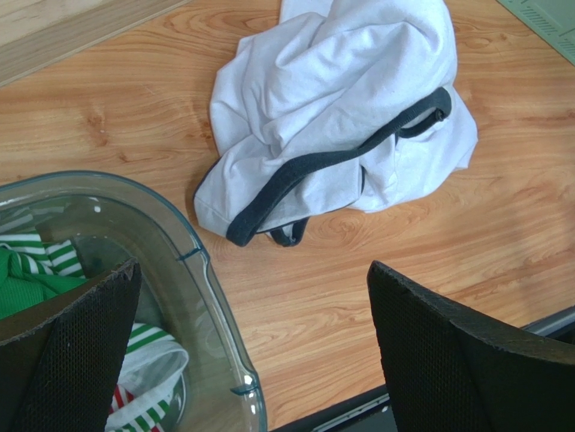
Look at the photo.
**If I'm looking through this camera, how far away is the spot at (221, 306), in inches?**
Roughly 10.0 in.

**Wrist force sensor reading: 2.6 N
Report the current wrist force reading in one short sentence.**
The wrist force sensor reads 2.6 N.

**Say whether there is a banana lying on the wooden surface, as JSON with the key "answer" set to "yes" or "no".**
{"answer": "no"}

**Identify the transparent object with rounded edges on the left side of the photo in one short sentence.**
It is a clear plastic container holding some fabric.

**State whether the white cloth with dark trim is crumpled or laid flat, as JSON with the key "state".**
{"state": "crumpled"}

